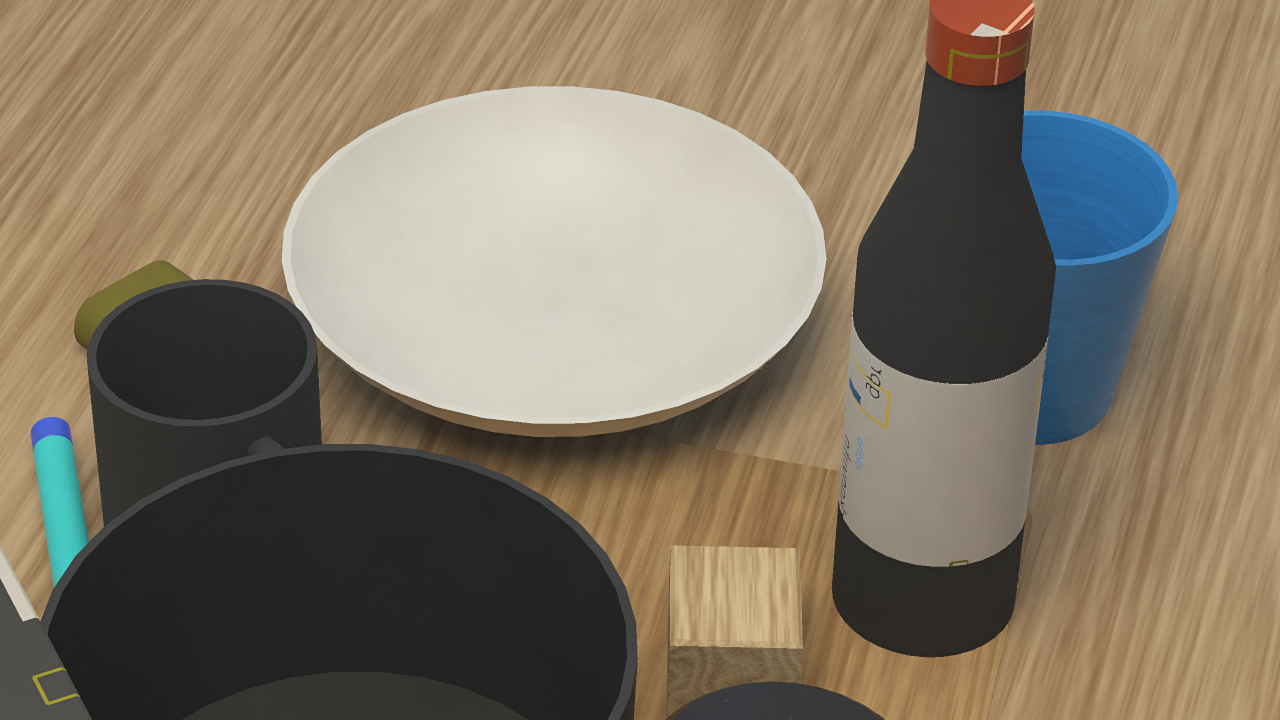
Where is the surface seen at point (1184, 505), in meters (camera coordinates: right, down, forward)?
(0.183, 0.049, 1.203)

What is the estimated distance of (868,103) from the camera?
1.375 meters

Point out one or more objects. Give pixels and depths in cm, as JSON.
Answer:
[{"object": "bottle", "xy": [947, 355], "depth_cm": 106.2}, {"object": "block", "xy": [732, 619], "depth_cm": 110.3}]

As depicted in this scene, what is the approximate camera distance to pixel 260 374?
1178 millimetres

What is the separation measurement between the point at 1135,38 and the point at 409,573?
455 millimetres

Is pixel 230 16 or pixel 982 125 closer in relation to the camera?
pixel 982 125

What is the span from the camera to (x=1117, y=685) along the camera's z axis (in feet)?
3.729

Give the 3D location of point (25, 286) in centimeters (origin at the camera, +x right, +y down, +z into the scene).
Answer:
(-22.0, -2.6, 127.9)

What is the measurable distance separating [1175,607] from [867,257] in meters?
0.181

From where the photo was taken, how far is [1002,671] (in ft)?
3.742

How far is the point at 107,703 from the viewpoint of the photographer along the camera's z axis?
1.071 m

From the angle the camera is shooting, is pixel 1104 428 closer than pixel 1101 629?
No

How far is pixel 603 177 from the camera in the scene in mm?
1307

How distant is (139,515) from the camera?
1049mm

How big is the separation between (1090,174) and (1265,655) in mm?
183

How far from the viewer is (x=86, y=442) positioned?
1215 millimetres

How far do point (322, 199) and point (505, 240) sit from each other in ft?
0.238

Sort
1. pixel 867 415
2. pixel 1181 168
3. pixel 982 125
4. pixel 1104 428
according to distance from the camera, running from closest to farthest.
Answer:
1. pixel 982 125
2. pixel 867 415
3. pixel 1104 428
4. pixel 1181 168
